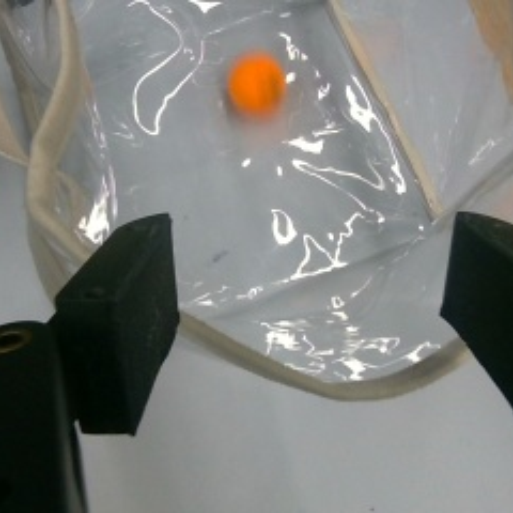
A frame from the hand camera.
narrower than 6 centimeters, the small orange ball seen at column 255, row 84?
Yes
